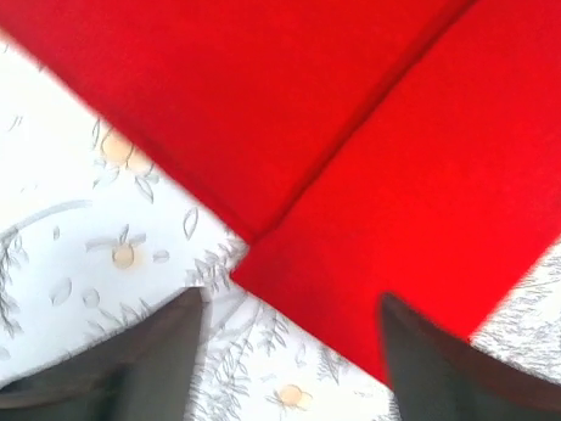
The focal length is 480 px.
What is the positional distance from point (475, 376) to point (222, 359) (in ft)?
0.47

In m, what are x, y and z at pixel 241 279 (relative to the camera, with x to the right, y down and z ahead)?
(-0.016, 0.028, 0.195)

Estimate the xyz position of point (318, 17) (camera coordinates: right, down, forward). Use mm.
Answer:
(14, -68, 174)

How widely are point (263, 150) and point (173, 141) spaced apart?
33 mm

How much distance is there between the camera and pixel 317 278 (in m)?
0.20

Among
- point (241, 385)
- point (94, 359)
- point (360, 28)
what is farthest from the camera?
point (241, 385)

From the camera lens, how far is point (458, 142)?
192 mm

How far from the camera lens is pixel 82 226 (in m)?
0.18

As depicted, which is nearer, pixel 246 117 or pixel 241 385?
pixel 246 117

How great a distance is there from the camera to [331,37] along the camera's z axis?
0.578ft

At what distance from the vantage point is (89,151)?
17.7 centimetres

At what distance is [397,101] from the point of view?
185mm

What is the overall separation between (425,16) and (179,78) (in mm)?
93

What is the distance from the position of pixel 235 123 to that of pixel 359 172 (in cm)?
5.2

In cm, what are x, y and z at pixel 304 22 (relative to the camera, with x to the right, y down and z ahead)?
(0.9, -6.7, 17.4)

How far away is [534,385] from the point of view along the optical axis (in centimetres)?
7.3

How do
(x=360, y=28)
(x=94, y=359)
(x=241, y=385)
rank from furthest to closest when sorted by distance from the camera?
(x=241, y=385), (x=360, y=28), (x=94, y=359)

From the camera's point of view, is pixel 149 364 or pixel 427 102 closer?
pixel 149 364

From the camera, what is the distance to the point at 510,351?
0.741 ft

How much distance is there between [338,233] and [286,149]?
4.0 cm

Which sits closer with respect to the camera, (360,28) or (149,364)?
(149,364)

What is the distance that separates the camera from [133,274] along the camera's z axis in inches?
7.47

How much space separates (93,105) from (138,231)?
49 mm
